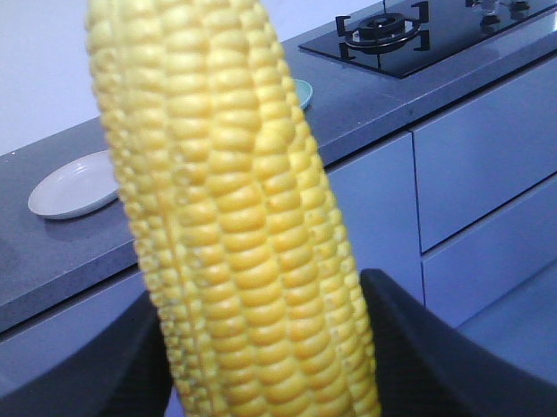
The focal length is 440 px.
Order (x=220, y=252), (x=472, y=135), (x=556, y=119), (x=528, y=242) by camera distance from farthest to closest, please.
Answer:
(x=528, y=242), (x=556, y=119), (x=472, y=135), (x=220, y=252)

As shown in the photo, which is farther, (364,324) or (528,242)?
(528,242)

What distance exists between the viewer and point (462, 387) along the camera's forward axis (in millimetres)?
68

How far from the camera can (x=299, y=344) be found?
8.8cm

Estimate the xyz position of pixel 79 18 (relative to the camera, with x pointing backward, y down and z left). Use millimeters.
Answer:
(-1062, -468, 489)

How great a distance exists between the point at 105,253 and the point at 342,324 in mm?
630

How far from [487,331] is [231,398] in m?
1.40

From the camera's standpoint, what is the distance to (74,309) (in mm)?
679

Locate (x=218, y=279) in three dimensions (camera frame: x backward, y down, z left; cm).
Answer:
(-8.4, 1.4, 1.1)

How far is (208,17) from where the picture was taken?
0.08 metres

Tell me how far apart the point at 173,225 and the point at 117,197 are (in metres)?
0.74

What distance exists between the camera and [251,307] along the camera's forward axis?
0.279 feet

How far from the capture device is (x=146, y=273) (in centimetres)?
9.7

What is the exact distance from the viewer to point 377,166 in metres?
0.85

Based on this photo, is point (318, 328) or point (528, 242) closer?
point (318, 328)

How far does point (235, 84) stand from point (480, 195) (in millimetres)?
1061

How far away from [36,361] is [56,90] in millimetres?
709

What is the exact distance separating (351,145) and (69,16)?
769mm

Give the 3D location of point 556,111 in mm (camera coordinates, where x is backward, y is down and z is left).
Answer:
(-1013, -221, -630)

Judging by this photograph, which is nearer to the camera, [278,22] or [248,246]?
[248,246]

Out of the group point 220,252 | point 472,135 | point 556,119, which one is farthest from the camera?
point 556,119

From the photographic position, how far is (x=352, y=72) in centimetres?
99.1

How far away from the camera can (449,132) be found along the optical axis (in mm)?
894
